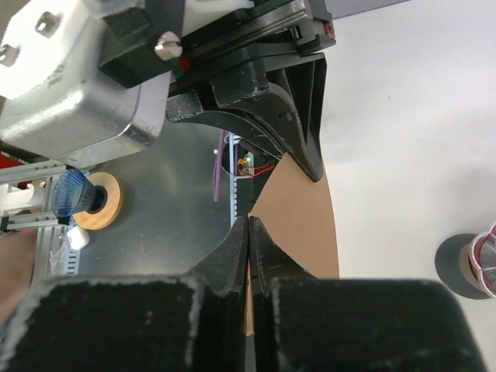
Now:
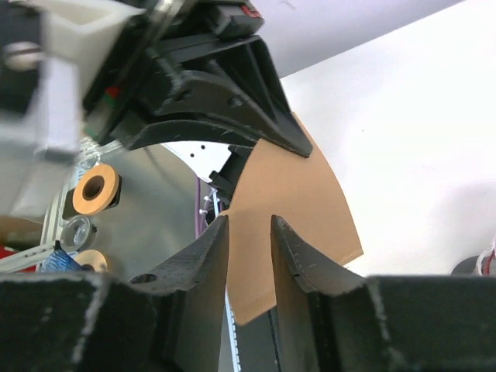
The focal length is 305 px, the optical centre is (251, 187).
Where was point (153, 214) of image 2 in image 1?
[167, 146]
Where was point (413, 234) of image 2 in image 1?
[416, 204]
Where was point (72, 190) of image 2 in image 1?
hidden
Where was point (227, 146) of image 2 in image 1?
hidden
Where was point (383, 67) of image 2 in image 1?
[425, 29]
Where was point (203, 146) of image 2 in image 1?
hidden
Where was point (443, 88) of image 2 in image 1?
[482, 64]
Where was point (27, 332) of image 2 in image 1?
on the gripper
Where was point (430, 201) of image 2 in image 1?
[440, 176]
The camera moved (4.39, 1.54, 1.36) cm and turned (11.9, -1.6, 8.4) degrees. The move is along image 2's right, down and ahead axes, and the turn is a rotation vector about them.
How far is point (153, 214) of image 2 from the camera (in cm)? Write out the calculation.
In image 1: (167, 146)
Lens distortion: small
Corrected for the turn = (167, 146) rotated by (-11.9, 1.6, -8.4) degrees = (176, 221)
Shift in x = 176 - 153 = 23 px
Pixels from centre = 176 - 251 = -75 px
Depth = (focal length × move right - pixels from centre × move ahead) / shift = (305 × 4.39 - (-75) × 1.36) / 23 = (1338.95 - (-102)) / 23 = 1440.95 / 23 = 62.6 cm
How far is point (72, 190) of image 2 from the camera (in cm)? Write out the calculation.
In image 1: hidden, so can't triangulate
Estimated depth ≈ 73.5 cm
